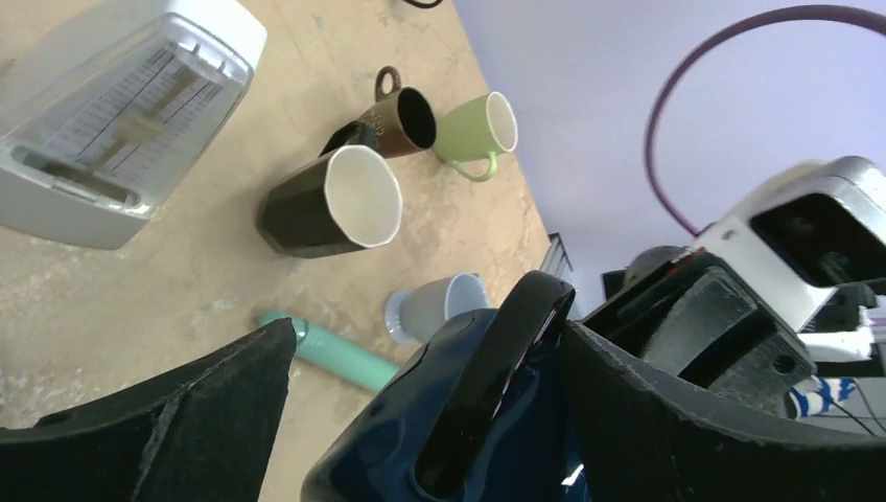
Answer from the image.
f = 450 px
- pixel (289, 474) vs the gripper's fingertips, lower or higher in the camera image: lower
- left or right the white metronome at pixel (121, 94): left
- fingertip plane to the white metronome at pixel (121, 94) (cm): 10
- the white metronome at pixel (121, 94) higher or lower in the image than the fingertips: higher
